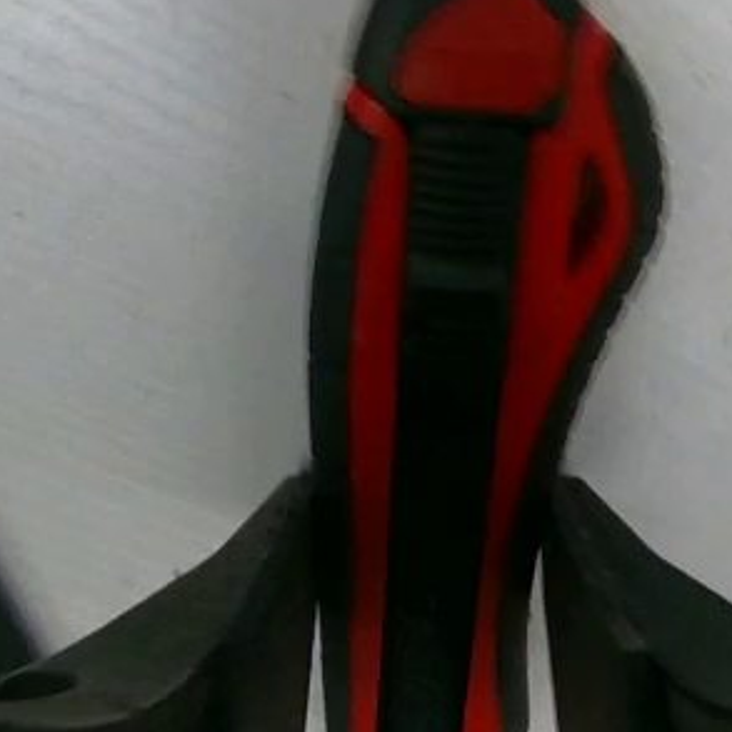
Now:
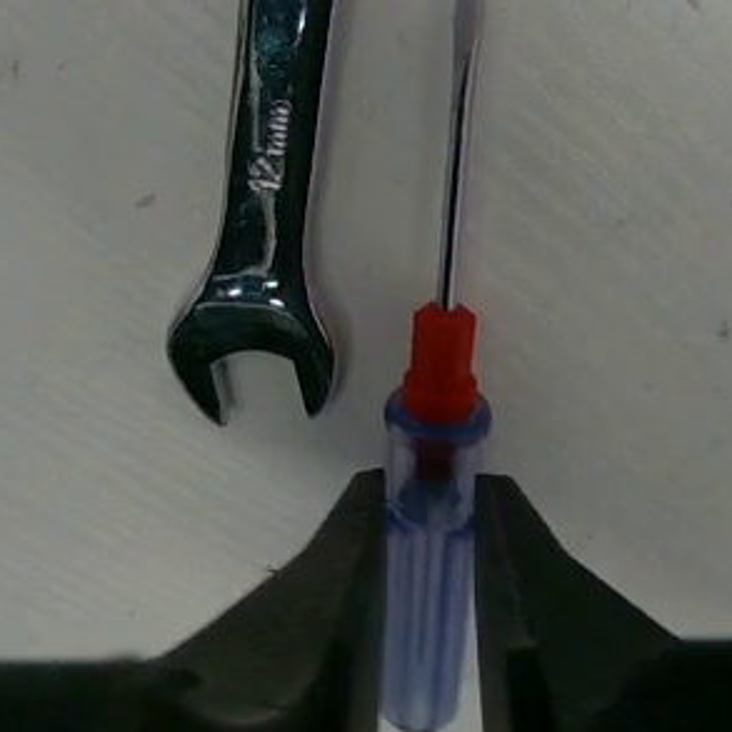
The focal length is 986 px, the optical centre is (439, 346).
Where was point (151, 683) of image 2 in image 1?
on the gripper
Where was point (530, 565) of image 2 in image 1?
on the gripper
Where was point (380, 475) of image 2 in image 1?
on the gripper
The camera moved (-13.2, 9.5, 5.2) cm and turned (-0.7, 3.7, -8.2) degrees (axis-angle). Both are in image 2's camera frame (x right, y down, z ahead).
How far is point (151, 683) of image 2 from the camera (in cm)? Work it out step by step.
In image 1: it moves with the camera, so can't triangulate
Estimated depth ≈ 4.0 cm
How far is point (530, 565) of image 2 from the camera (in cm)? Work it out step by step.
In image 1: it moves with the camera, so can't triangulate
Estimated depth ≈ 10.4 cm
